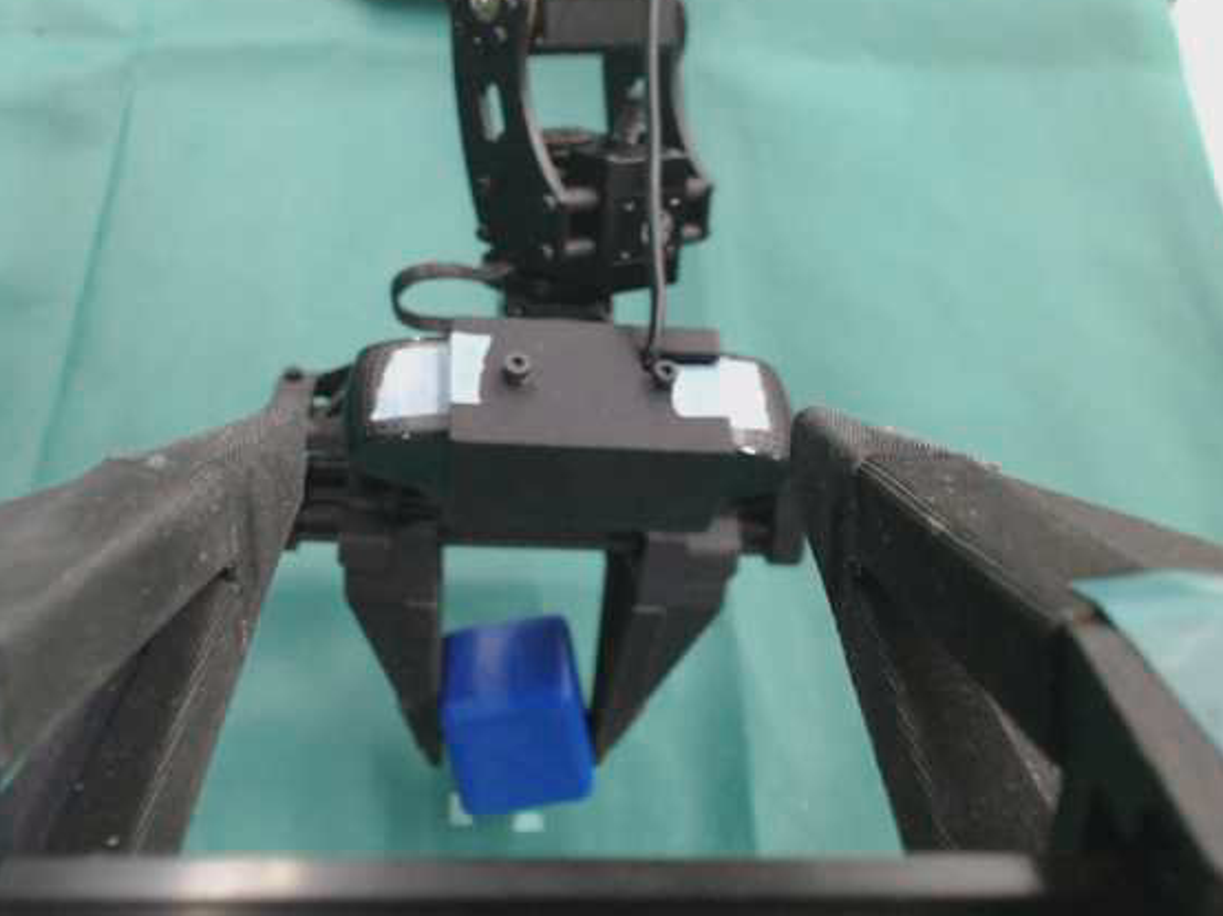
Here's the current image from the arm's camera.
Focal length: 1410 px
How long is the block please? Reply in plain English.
Roughly 2.0 inches at its longest.
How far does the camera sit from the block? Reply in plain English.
It's 13.8 inches away.
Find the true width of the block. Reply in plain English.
1.4 inches, roughly.
